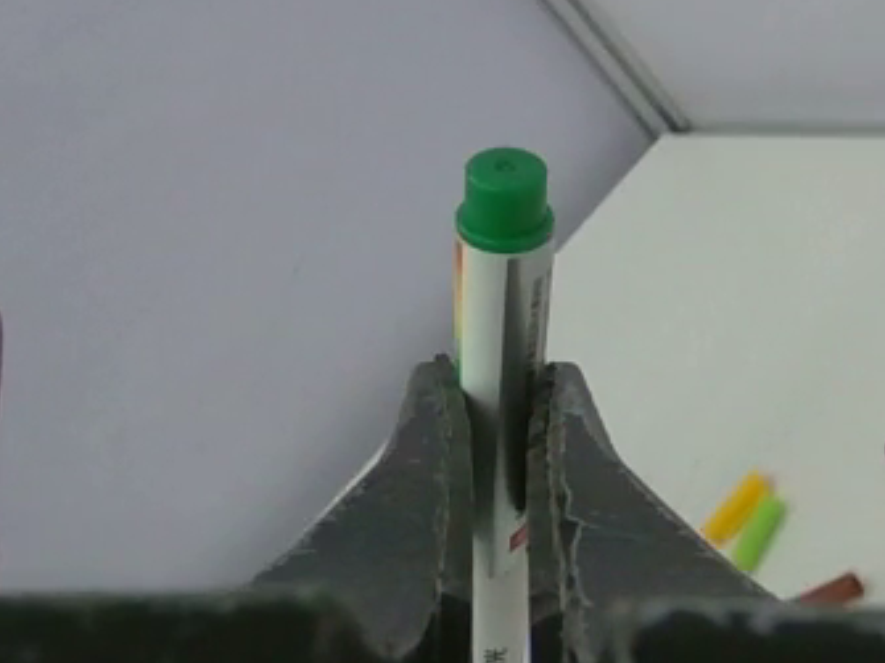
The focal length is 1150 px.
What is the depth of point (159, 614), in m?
0.034
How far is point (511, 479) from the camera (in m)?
0.102
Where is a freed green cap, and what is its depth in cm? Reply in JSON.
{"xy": [505, 220], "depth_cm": 11.7}
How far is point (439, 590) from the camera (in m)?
0.078
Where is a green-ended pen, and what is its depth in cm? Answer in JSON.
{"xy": [762, 524], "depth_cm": 54.8}
